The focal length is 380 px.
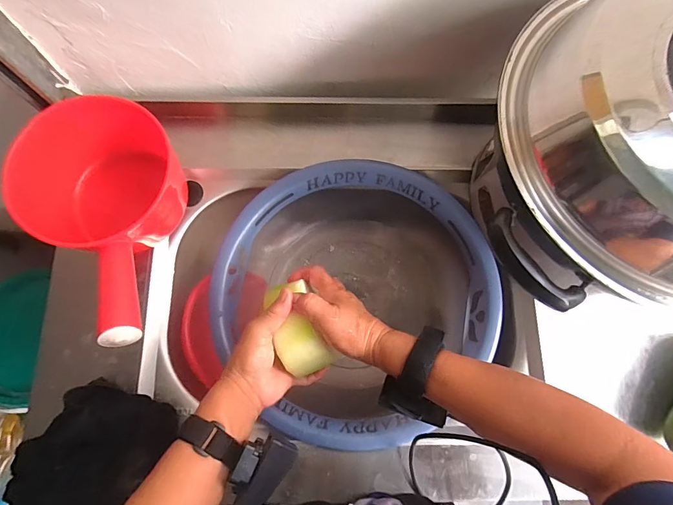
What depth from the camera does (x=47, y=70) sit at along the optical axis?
1.630 ft

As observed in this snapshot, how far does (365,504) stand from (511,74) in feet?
1.483

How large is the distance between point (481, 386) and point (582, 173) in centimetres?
22.2

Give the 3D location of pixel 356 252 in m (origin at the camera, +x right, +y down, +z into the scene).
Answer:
(0.032, 0.001, 0.606)

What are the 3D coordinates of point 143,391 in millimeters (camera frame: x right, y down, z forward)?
(-235, 169, 468)

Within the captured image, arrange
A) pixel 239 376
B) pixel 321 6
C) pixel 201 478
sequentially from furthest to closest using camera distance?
pixel 321 6 > pixel 239 376 > pixel 201 478

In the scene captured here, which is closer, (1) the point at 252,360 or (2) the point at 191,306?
(1) the point at 252,360

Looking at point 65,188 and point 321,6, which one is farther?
point 65,188

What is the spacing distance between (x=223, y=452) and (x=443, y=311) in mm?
375

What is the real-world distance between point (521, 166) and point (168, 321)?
17.69 inches

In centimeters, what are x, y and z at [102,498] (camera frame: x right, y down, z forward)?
(-23.6, 24.8, 38.8)

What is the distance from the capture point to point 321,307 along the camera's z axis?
1.233 feet

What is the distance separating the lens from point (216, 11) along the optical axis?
0.448m

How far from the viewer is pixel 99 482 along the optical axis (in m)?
0.393

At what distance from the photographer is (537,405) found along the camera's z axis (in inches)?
11.37

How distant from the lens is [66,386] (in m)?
0.465

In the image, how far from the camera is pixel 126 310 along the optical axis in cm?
37.3

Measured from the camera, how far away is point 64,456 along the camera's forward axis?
399 mm

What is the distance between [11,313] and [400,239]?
896 millimetres

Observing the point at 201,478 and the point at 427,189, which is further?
the point at 427,189

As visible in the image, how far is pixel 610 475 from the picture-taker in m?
0.253

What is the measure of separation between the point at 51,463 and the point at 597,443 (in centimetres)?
50.4

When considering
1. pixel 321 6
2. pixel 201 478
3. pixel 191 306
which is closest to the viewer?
pixel 201 478
